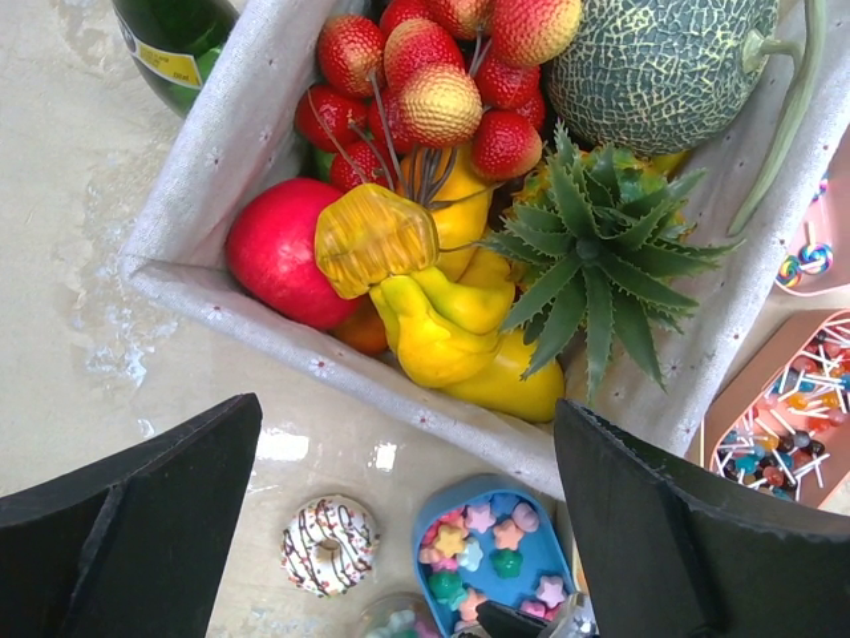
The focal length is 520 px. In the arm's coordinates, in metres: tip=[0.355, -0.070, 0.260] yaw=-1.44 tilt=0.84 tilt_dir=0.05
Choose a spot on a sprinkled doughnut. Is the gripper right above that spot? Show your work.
Sprinkled doughnut: at (328, 545)
Spot straight below the gripper: (394, 378)
Error right in the image ≈ -0.040 m
Error up in the image ≈ -0.138 m
Image right, in the arm's axes = (cos(yaw), sin(yaw)) = (cos(-1.44), sin(-1.44)) = (0.130, -0.991)
Image up, in the arm's axes = (-sin(yaw), cos(yaw)) = (0.991, 0.130)
Move = error right × image right + error up × image up = -0.040 × (0.130, -0.991) + (-0.138) × (0.991, 0.130) = (-0.142, 0.022) m
Target = tip + move = (0.355, -0.070) + (-0.142, 0.022) = (0.213, -0.048) m
Distance to move = √((-0.142)² + 0.022²) = 0.144 m
Lined up (within 0.02 m)? 0.144 ≥ 0.02, so no
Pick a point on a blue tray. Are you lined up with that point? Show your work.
Blue tray: at (541, 552)
Spot straight below the gripper: (394, 378)
Error right in the image ≈ 0.122 m
Error up in the image ≈ -0.154 m
Image right, in the arm's axes = (cos(yaw), sin(yaw)) = (cos(-1.44), sin(-1.44)) = (0.130, -0.991)
Image up, in the arm's axes = (-sin(yaw), cos(yaw)) = (0.991, 0.130)
Move = error right × image right + error up × image up = 0.122 × (0.130, -0.991) + (-0.154) × (0.991, 0.130) = (-0.137, -0.141) m
Target = tip + move = (0.355, -0.070) + (-0.137, -0.141) = (0.218, -0.211) m
Distance to move = √((-0.137)² + (-0.141)²) = 0.197 m
Lined up (within 0.02 m)? 0.197 ≥ 0.02, so no
